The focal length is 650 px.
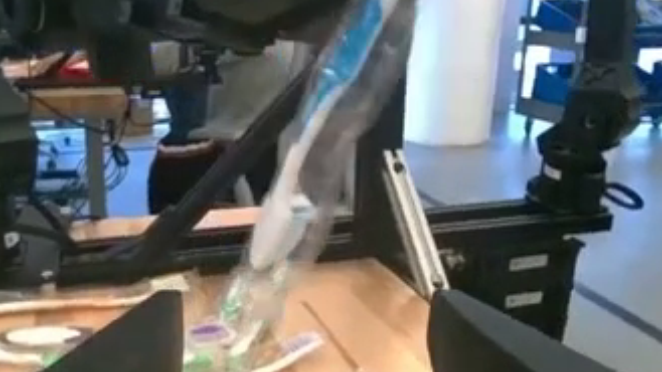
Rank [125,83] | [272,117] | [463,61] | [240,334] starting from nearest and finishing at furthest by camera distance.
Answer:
[125,83] < [240,334] < [272,117] < [463,61]

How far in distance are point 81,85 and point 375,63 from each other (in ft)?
5.65

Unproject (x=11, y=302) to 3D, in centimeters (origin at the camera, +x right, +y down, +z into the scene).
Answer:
(-26.2, 9.5, 50.4)

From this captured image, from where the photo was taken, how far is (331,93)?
0.22 m

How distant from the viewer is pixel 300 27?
24.1 cm

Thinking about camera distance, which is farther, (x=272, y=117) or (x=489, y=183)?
(x=489, y=183)

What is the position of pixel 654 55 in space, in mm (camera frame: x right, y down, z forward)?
(2437, -989, 5256)

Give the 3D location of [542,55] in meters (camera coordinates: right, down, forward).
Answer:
(1.441, -0.901, 4.714)

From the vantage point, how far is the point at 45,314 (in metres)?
0.50

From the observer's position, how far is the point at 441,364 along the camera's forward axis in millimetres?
102

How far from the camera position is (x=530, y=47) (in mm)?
4743

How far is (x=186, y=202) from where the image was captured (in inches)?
22.47

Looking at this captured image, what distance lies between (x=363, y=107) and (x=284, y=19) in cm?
4.8

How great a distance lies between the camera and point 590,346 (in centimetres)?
226.6

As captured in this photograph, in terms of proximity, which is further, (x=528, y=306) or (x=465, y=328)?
(x=528, y=306)

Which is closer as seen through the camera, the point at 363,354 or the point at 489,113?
the point at 363,354

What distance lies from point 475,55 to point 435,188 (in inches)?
50.62

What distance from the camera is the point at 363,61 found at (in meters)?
0.21

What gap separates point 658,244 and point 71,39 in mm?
3373

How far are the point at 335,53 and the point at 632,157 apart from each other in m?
5.12

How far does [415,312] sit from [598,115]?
1.020ft

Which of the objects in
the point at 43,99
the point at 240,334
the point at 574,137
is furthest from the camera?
the point at 43,99

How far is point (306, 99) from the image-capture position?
0.735 feet
